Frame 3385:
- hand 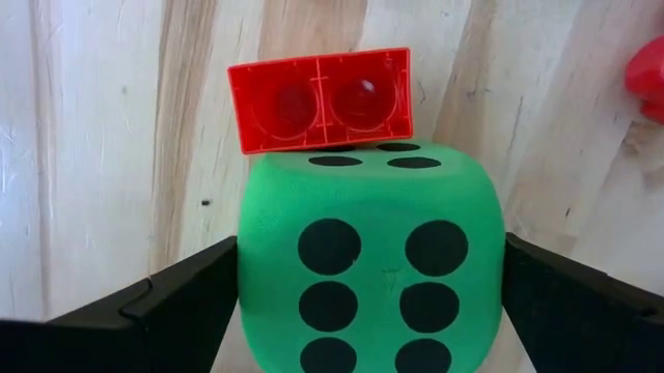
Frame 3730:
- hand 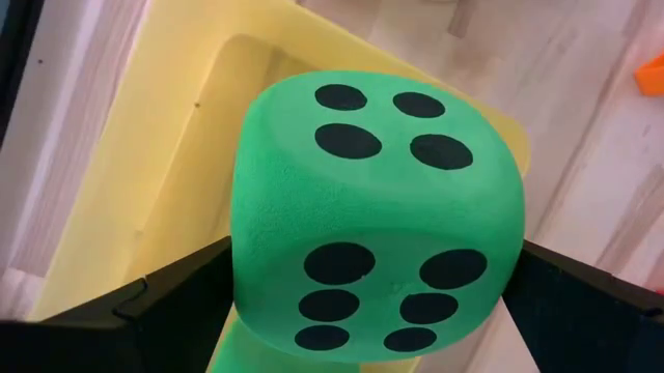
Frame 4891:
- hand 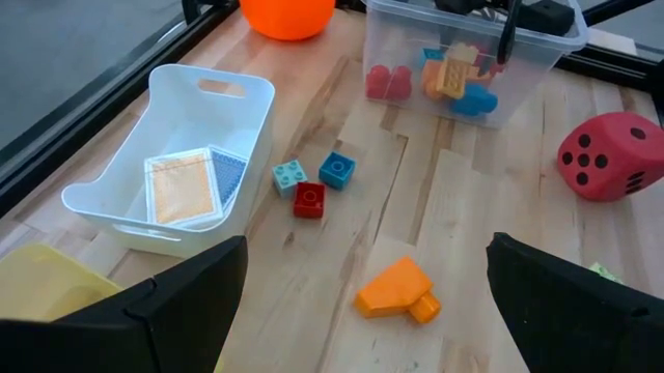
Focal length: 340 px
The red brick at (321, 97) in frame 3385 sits 115mm from the camera.
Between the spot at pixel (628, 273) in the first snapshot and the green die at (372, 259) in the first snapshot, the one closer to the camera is the green die at (372, 259) in the first snapshot.
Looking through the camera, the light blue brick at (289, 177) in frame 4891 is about 368mm away.
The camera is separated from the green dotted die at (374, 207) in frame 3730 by 75mm.
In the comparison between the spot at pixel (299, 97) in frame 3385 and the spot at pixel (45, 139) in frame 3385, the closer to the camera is the spot at pixel (299, 97) in frame 3385.
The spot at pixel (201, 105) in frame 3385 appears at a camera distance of 153mm.
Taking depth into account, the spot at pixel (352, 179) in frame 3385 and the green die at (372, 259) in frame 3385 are 21mm apart.
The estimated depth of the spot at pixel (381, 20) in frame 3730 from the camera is 210mm.
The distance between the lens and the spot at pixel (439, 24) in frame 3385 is 141mm.
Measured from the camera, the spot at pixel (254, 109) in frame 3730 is 94mm away.
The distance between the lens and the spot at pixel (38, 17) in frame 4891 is 2073mm.
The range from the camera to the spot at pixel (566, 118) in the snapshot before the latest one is 228mm.
